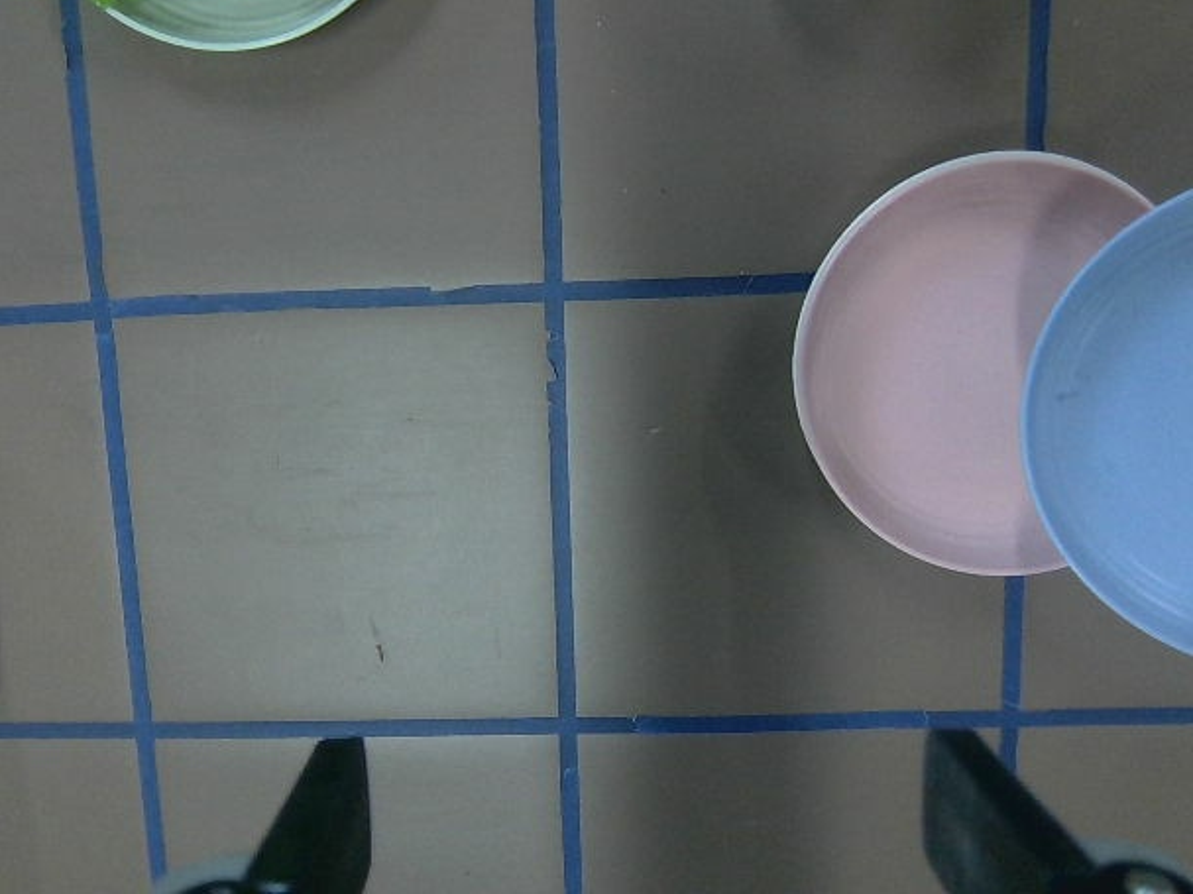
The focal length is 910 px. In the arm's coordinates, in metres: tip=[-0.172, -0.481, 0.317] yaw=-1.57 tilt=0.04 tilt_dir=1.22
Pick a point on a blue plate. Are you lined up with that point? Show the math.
Blue plate: at (1107, 403)
Going straight down, the gripper lands at: (619, 472)
Gap right in the picture ≈ 0.220 m
Gap up in the picture ≈ 0.038 m
Picture right, in the arm's axes = (cos(yaw), sin(yaw)) = (cos(-1.57), sin(-1.57)) = (0.001, -1.000)
Picture up, in the arm's axes = (-sin(yaw), cos(yaw)) = (1.000, 0.001)
Move = gap right × picture right + gap up × picture up = 0.220 × (0.001, -1.000) + 0.038 × (1.000, 0.001) = (0.038, -0.220) m
Target = tip + move = (-0.172, -0.481) + (0.038, -0.220) = (-0.134, -0.701) m
Length of the move = √(0.038² + (-0.220)²) = 0.223 m
Lined up (within 0.02 m)? 0.223 ≥ 0.02, so no
